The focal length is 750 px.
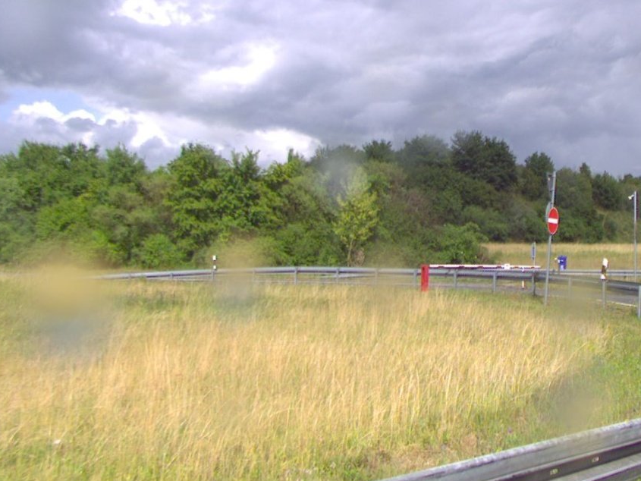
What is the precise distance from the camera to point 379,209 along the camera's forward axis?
5434 centimetres

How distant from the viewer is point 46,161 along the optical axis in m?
69.7

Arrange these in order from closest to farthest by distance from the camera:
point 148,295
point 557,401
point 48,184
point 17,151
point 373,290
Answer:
point 557,401 < point 373,290 < point 148,295 < point 48,184 < point 17,151

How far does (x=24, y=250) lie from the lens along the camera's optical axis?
2164 inches

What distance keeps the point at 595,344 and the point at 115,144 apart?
51.2 meters

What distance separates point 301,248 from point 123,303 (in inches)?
947

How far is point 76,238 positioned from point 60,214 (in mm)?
2854

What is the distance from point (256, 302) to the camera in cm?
2611

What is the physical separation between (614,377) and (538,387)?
5.63 feet

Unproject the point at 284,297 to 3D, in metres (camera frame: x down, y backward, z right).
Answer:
(1.93, -26.63, -1.19)

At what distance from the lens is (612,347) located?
11350 mm

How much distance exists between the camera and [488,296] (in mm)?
23307

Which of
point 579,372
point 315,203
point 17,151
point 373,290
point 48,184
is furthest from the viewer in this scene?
point 17,151

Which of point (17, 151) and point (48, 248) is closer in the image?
point (48, 248)

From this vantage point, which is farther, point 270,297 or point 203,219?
point 203,219

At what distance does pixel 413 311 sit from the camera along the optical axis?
19066 millimetres

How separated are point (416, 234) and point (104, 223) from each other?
21882mm

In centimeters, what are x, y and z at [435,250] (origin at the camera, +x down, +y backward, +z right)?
(68, -5090, 790)

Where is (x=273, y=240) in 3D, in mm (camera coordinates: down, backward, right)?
(61, -50278, -2959)

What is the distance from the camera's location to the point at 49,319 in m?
23.2

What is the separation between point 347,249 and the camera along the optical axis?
52.3 m

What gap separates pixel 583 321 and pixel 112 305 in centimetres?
1652

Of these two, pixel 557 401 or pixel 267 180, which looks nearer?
pixel 557 401
